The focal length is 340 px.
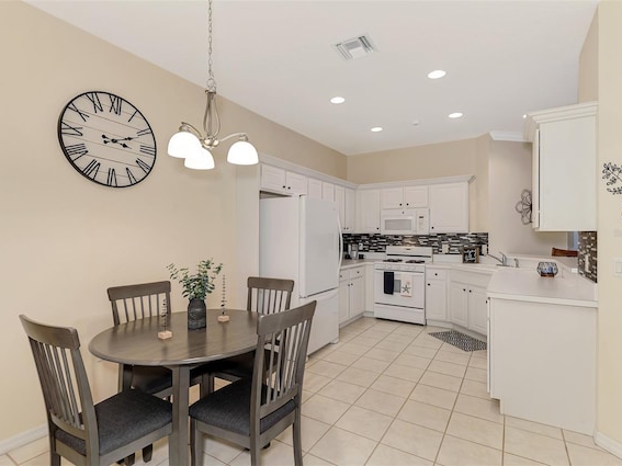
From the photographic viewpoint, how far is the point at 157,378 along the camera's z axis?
6.80 ft

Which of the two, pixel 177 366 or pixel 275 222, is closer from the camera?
pixel 177 366

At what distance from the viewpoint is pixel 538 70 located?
3047 mm

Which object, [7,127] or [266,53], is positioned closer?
[7,127]

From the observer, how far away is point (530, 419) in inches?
97.0

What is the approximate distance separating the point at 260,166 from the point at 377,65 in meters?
1.46

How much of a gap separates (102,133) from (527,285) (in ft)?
11.5

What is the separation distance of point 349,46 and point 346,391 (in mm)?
2795

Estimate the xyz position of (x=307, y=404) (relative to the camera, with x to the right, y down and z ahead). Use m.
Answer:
(-0.03, 1.36, 2.72)

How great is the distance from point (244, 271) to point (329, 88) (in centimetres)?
204

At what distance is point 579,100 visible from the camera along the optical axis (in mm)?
2892

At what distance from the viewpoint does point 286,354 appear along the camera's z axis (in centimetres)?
176

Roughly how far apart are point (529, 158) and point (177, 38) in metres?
4.66

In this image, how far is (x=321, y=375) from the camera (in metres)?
3.27

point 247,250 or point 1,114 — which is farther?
point 247,250

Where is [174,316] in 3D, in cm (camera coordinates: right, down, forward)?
(-98, 60, 244)

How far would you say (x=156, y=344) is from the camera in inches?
69.5

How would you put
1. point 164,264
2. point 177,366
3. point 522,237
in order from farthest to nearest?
point 522,237, point 164,264, point 177,366

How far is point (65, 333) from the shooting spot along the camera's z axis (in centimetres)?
130

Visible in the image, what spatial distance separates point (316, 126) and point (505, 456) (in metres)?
3.86

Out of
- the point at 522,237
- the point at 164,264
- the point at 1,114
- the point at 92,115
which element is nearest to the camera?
the point at 1,114

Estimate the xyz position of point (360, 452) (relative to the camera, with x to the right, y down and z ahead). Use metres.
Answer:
(0.30, 1.35, 2.12)

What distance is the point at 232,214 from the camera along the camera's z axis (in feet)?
11.7
